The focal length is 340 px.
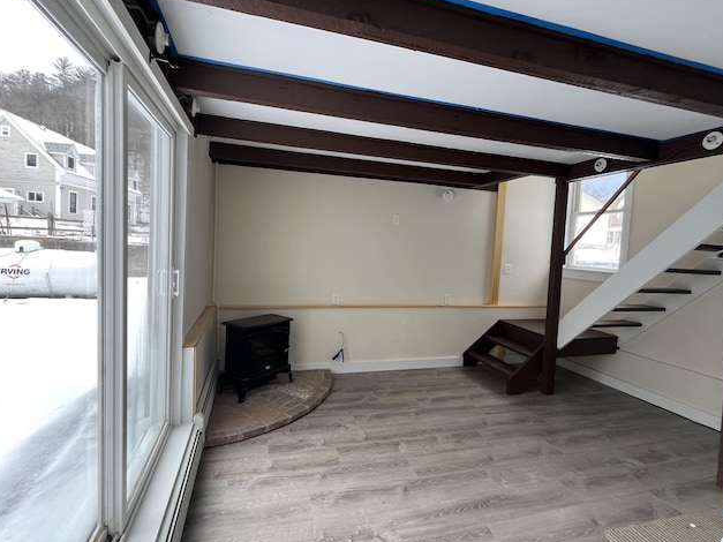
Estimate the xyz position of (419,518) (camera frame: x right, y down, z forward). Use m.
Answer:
(0.31, 1.35, 1.85)

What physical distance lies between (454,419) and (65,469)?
8.72ft

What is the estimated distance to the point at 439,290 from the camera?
4.27m

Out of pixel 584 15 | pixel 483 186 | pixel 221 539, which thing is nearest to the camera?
pixel 584 15

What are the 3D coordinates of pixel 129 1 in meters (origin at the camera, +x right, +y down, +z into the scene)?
(-0.75, -0.87, 1.09)

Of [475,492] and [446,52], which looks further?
[475,492]

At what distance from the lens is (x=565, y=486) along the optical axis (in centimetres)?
216

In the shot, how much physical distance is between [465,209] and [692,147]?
2.15 metres

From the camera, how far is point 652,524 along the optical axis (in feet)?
6.17

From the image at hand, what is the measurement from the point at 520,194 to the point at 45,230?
15.2 ft

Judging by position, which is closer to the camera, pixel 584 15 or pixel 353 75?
pixel 584 15

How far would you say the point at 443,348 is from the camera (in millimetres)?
4244

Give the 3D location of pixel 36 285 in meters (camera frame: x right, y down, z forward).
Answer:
(-0.82, 0.04, 0.86)

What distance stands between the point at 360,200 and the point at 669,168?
10.2ft

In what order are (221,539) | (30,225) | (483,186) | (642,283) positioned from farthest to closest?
(483,186)
(642,283)
(221,539)
(30,225)

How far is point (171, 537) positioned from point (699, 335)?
4.30 m

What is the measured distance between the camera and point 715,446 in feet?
8.80

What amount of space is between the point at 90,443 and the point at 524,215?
466 cm

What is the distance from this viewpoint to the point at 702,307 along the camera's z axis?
10.2 feet

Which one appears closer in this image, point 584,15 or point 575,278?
point 584,15

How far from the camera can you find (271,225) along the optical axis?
3.67 m

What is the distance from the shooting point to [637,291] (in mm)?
2829

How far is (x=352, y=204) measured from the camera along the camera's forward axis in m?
3.90
